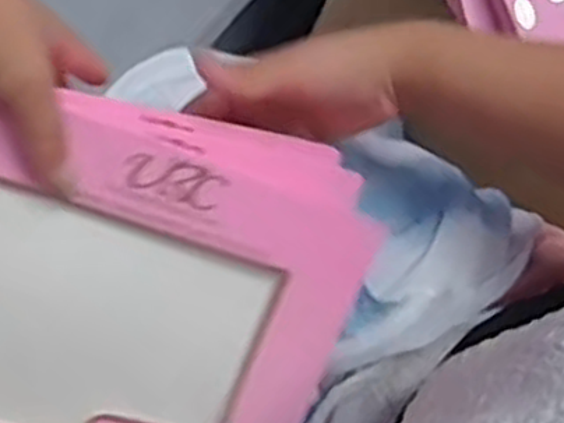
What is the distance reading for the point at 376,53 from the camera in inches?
18.90

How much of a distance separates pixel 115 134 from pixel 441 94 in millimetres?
175

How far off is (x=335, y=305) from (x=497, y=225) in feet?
0.448

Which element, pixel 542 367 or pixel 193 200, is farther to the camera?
pixel 193 200

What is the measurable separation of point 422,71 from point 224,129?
10.5 centimetres

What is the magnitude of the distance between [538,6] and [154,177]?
29.8 cm

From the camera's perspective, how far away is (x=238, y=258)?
458mm

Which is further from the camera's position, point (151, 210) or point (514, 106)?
point (514, 106)

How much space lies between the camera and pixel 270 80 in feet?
1.565

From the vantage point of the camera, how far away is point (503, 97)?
475mm

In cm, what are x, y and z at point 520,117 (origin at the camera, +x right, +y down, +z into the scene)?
(11.8, -4.7, 47.6)

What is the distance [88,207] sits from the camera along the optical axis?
419 mm

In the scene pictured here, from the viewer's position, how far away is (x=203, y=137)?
1.545ft

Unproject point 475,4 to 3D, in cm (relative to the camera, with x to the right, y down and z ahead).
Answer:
(12.5, -13.4, 61.9)

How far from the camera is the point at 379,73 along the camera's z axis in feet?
1.597

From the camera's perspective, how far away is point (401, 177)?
0.596 metres

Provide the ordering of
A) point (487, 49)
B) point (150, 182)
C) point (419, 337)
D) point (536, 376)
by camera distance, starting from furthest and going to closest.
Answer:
point (419, 337) > point (487, 49) > point (150, 182) > point (536, 376)

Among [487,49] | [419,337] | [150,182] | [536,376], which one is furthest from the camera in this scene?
[419,337]

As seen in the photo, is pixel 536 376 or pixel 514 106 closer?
pixel 536 376

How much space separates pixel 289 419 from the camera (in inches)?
20.86

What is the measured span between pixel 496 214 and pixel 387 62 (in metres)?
0.170

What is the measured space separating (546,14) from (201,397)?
0.320m

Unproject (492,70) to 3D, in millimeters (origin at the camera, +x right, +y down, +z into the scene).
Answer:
(103, -70, 472)
